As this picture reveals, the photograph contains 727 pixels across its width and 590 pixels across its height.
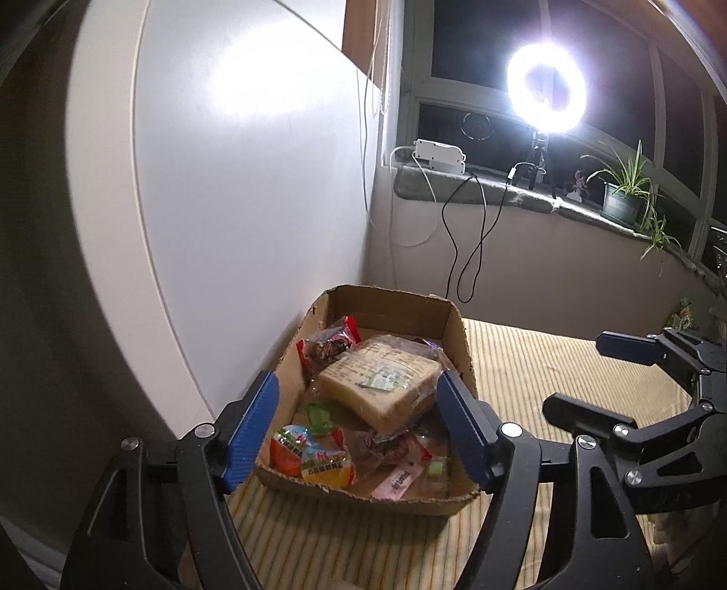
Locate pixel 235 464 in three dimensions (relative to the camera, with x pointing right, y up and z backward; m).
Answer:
(-0.036, -0.048, -0.066)

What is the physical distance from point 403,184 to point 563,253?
1.505 ft

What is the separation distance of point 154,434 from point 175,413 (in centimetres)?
2.8

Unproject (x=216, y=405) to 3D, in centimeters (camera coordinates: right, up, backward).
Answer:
(-11.0, -8.0, -18.7)

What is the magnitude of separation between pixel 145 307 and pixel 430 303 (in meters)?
0.309

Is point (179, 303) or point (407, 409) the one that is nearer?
point (179, 303)

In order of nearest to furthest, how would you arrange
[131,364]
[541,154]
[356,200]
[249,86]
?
[131,364], [249,86], [356,200], [541,154]

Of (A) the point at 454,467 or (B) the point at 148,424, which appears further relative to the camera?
(A) the point at 454,467

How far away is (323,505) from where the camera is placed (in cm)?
17.9

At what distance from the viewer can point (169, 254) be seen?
12.6 cm

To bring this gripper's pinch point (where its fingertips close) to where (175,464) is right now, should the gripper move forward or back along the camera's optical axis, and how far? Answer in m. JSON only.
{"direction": "back", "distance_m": 0.073}

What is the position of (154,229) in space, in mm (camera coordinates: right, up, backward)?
(-103, 37, -111)

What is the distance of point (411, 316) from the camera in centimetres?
36.2

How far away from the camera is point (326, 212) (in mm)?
368

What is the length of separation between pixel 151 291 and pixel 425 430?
0.245 metres

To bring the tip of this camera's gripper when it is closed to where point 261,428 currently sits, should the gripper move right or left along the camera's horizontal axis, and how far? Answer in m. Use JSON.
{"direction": "left", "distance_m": 0.035}

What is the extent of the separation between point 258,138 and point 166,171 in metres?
0.095

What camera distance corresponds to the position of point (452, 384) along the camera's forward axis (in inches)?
3.79

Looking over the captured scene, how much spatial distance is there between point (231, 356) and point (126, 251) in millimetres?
131

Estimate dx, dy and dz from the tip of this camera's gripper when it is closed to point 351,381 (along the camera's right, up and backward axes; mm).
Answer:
(-6, -35, -109)

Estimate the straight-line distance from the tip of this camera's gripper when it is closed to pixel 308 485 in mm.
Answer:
83

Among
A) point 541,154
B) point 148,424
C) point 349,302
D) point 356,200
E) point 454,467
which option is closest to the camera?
point 148,424

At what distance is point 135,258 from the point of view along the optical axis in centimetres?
9.8

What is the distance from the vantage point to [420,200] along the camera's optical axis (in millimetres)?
632

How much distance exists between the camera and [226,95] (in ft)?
0.421

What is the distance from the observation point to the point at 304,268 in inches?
13.04

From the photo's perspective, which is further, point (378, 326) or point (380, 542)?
point (378, 326)
